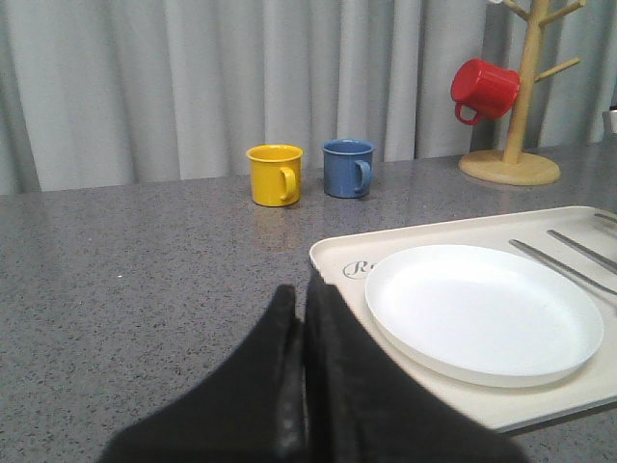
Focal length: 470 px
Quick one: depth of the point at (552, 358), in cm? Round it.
~35 cm
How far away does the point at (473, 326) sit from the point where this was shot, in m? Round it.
~0.39 m
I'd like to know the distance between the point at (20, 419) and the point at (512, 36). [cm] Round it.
~84 cm
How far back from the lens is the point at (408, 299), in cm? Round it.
~43 cm
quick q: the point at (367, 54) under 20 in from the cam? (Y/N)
N
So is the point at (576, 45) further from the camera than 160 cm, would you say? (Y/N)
N
